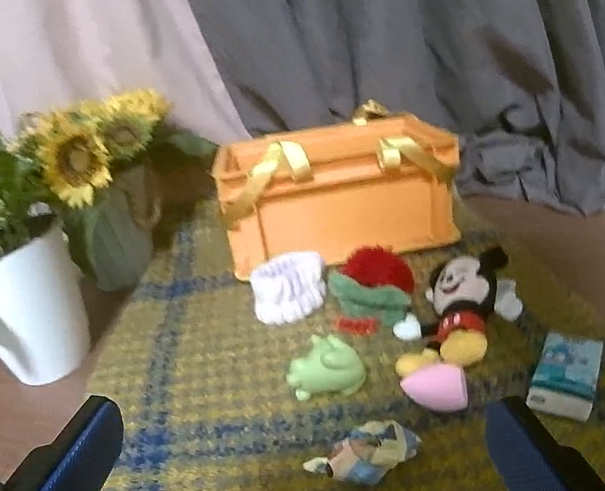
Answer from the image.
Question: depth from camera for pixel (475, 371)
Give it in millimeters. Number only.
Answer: 334

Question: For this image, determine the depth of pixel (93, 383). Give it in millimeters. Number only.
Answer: 386

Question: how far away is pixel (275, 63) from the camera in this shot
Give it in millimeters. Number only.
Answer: 617

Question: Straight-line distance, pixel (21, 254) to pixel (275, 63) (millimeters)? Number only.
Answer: 443

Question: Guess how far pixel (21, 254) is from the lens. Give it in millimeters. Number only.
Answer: 346

